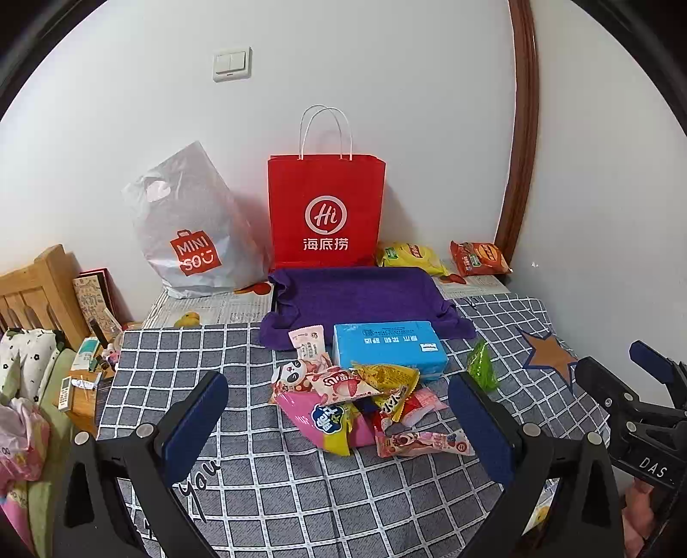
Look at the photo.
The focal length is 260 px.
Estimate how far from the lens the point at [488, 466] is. 64 millimetres
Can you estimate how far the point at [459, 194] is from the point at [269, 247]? 538 millimetres
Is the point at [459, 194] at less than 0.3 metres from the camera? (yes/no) no
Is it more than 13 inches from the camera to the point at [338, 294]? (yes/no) yes
